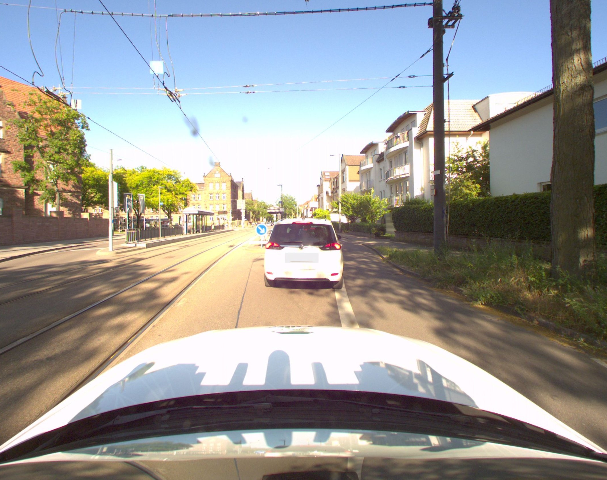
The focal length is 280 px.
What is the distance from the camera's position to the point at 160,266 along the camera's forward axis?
32.6 ft

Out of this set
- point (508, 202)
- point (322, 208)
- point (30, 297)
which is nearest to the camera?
point (30, 297)

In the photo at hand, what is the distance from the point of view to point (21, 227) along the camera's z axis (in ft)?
64.1

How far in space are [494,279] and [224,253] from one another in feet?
36.8

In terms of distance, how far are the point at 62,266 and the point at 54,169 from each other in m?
27.7

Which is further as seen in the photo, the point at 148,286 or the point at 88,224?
the point at 88,224

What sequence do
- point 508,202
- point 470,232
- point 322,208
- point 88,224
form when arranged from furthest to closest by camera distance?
1. point 322,208
2. point 88,224
3. point 470,232
4. point 508,202

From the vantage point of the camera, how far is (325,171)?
225ft

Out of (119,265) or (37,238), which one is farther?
(37,238)

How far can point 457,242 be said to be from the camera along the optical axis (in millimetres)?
13090

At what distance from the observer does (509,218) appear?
10086 mm

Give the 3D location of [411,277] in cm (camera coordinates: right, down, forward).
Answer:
(297, 99, 803)

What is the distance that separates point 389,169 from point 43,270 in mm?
29160

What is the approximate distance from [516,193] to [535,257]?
18.0 feet

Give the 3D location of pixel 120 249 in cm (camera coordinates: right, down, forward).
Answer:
(-1042, 51, 1518)

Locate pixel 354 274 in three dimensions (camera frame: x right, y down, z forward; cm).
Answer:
(147, 97, 828)

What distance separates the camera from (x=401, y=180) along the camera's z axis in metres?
27.5

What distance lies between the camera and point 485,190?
17210 millimetres

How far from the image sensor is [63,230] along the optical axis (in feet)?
79.6

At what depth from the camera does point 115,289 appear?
6.43m

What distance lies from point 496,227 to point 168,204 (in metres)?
51.6

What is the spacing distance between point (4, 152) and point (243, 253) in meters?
35.7

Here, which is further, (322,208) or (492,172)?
(322,208)
